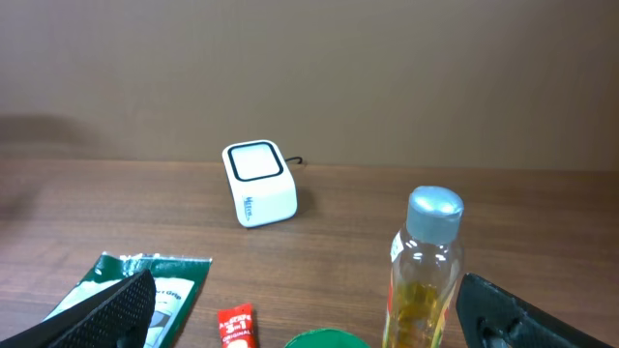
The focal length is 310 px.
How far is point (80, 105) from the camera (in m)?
0.662
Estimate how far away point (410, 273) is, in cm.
19.5
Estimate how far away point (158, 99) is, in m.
0.630
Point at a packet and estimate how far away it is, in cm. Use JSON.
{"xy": [235, 318], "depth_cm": 29.5}
